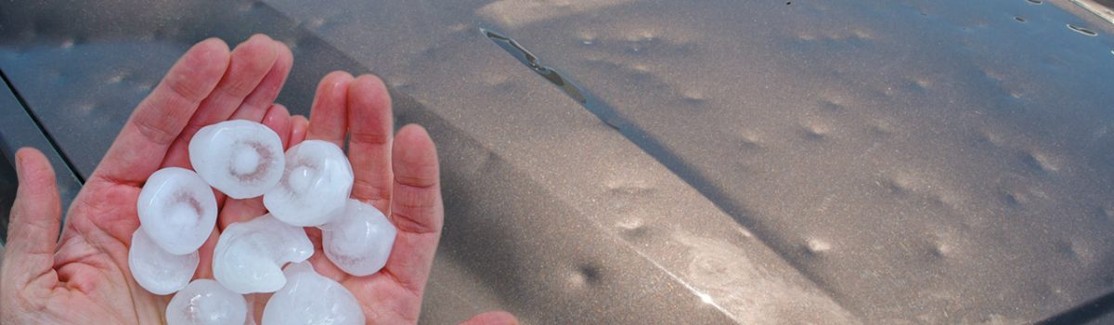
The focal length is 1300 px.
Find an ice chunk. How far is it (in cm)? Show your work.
Pixel: (257, 253)
Edge pixels: (213, 272), (305, 236)
Size in pixels = sqrt((305 - 213)**2 + (272 - 236)**2) = 99 px
True size ~ 3.9 cm
Distance from the camera = focal length * true size / size in pixels = 1300 * 3.9 / 99 = 51.2 cm
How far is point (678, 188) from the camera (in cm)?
52.3
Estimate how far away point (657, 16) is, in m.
0.616
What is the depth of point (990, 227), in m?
0.521
